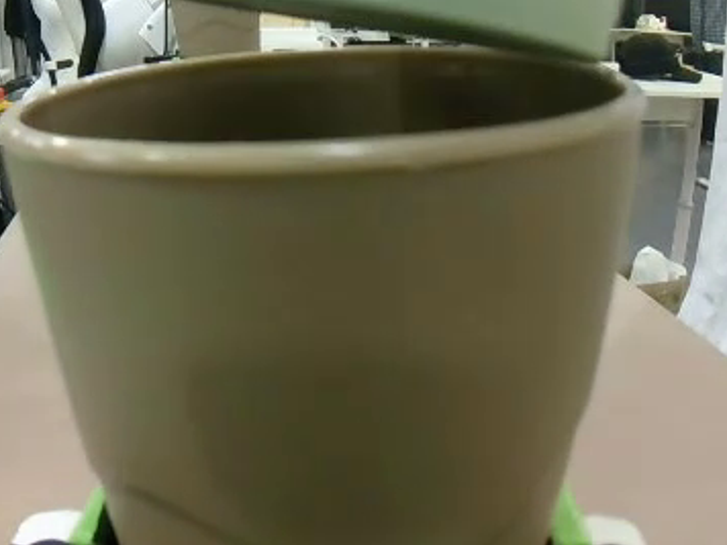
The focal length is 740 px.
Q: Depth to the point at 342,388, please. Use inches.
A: I'd say 2.5 in.
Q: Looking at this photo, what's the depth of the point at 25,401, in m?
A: 0.453 m or so.
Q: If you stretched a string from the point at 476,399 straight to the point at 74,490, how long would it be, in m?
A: Just about 0.369 m.
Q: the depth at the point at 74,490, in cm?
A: That's 37.5 cm.
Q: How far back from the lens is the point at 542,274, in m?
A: Depth: 0.063 m.
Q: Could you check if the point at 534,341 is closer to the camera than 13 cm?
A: yes
